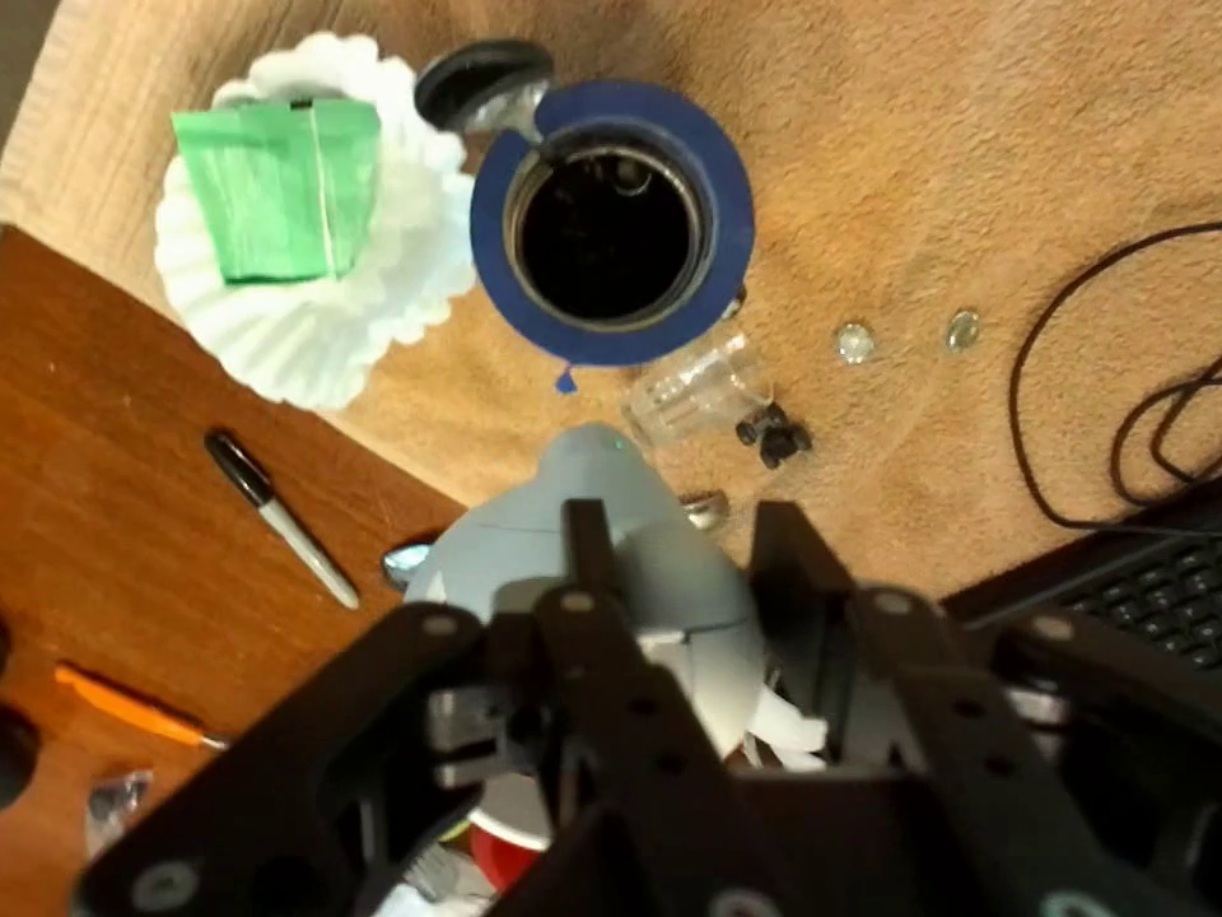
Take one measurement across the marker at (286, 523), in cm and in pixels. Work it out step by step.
Physical size ≈ 13.7 cm
Edges: (209, 432), (358, 606)
Size in the image = √((358 - 209)² + (606 - 432)²) = 229 px
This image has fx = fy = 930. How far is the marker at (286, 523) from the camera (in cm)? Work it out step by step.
Distance from the camera = focal length · physical size / size in the image = 930 · 13.7 / 229 = 55.6 cm
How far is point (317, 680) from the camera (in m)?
0.11
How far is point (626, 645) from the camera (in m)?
0.12
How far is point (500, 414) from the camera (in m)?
0.50
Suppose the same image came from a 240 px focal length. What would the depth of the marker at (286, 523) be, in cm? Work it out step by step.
Distance from the camera = focal length · physical size / size in the image = 240 · 13.7 / 229 = 14.4 cm
